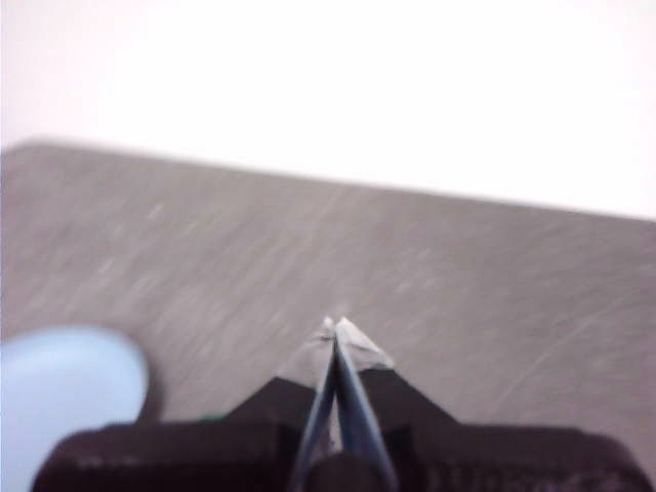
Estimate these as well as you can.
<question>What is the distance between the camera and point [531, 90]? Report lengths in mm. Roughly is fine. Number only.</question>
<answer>685</answer>
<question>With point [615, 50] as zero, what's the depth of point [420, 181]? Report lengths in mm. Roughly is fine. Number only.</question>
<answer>180</answer>
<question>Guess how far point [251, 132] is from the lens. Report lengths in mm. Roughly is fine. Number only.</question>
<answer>853</answer>
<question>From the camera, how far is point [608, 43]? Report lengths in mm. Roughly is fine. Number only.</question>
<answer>626</answer>
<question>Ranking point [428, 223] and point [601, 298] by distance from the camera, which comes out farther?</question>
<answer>point [428, 223]</answer>
